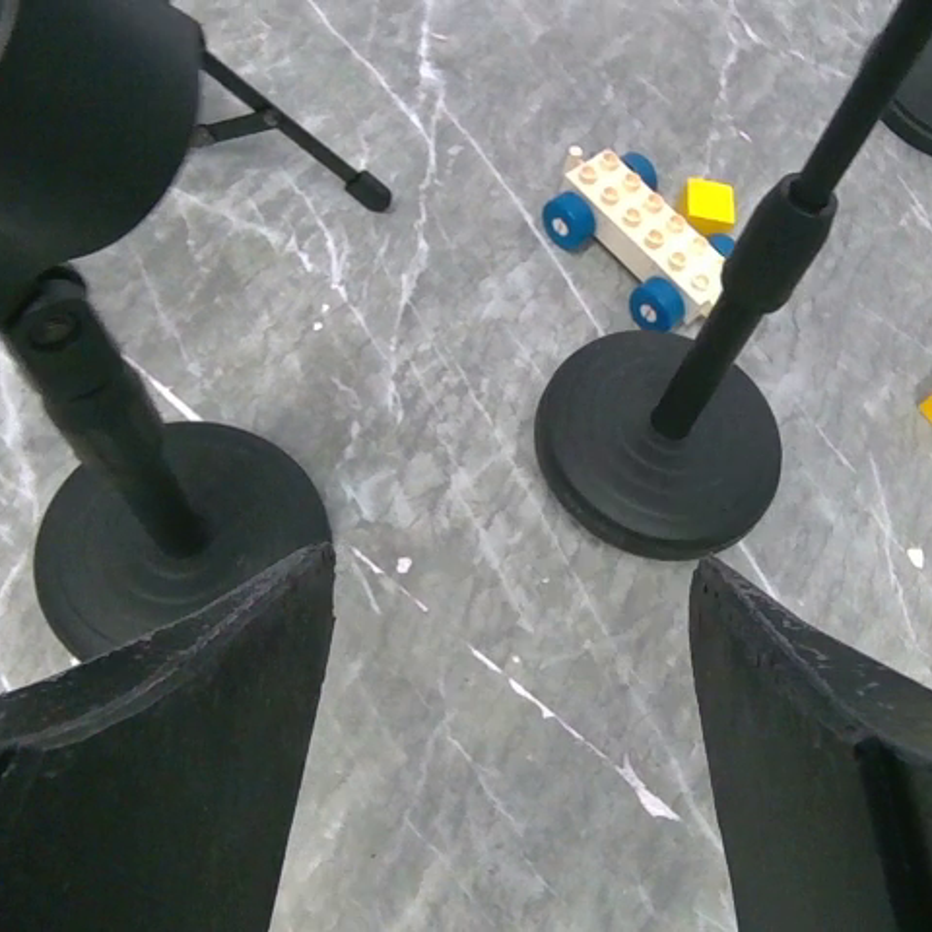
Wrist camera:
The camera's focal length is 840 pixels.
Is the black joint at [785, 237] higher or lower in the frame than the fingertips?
higher
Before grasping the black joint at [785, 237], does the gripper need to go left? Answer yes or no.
no
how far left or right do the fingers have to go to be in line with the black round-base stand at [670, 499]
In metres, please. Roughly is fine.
0.06 m to the right
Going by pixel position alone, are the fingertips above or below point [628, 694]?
above
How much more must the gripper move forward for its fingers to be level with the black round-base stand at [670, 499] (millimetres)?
140 mm
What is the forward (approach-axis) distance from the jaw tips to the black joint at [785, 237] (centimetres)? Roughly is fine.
13 cm
